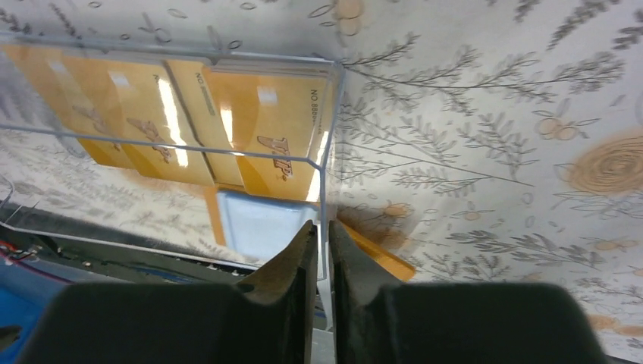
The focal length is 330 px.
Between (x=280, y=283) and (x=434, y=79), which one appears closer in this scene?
(x=280, y=283)

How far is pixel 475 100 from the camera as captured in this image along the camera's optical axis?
0.15 m

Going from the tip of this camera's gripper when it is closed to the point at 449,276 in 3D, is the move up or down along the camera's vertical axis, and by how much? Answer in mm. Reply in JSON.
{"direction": "down", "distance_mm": 59}

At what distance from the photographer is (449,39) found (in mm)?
127

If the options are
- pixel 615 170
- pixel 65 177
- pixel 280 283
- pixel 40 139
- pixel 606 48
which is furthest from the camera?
pixel 65 177

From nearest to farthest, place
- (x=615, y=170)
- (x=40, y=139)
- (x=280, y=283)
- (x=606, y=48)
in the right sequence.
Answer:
1. (x=280, y=283)
2. (x=606, y=48)
3. (x=615, y=170)
4. (x=40, y=139)

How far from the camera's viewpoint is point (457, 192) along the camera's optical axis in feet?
0.64

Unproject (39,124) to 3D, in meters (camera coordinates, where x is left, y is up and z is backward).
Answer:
(0.189, 0.041, -0.216)

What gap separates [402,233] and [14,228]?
415 mm

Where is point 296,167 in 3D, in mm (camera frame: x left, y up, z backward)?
(16, 10, -185)

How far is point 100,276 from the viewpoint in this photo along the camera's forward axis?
1.490 feet

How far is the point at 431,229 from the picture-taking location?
0.754ft

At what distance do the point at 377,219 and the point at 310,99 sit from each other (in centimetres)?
11.3

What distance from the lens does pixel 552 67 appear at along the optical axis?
12.9 cm

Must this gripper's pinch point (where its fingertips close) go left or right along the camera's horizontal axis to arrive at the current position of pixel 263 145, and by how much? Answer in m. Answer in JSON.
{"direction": "left", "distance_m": 0.032}

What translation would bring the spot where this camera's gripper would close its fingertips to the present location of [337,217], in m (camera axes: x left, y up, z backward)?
(-0.010, -0.004, -0.089)

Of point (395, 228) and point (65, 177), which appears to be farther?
point (65, 177)

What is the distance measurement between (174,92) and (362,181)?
11.5cm

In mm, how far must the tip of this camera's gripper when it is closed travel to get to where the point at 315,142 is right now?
45

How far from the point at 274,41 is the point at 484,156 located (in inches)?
4.67

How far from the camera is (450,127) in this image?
15.9 cm

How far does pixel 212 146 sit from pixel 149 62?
0.05 meters

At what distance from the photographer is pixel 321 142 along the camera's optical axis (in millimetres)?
168

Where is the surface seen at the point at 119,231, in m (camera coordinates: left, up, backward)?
(0.207, -0.046, -0.328)

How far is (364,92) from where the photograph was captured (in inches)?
6.02

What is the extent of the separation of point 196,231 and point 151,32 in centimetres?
19.1

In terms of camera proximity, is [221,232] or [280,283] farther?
[221,232]
